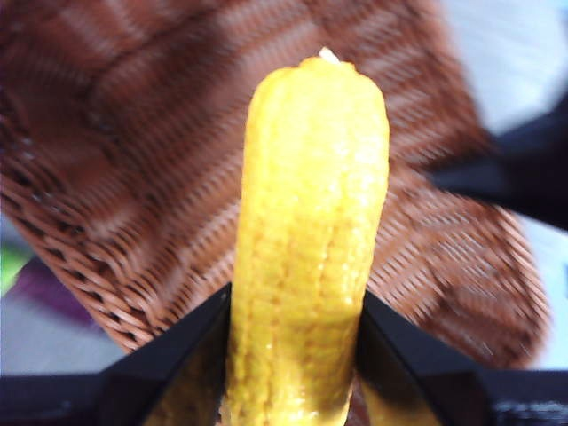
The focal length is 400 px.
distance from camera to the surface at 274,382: 0.098m.
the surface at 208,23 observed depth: 0.232m.
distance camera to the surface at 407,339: 0.090m.
